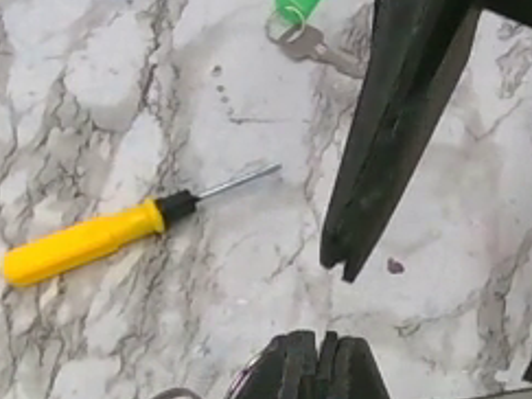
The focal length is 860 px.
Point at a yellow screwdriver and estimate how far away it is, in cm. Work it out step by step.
Location: (99, 237)
Edges: (3, 274), (278, 168)
Size in the image = √((278 - 3)² + (274 - 168)²) = 295 px
True size ≈ 14.7 cm
Distance = focal length · true size / size in the image = 860 · 14.7 / 295 = 42.9 cm
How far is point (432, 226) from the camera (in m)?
0.447
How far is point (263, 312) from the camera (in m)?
0.426
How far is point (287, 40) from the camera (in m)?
0.496
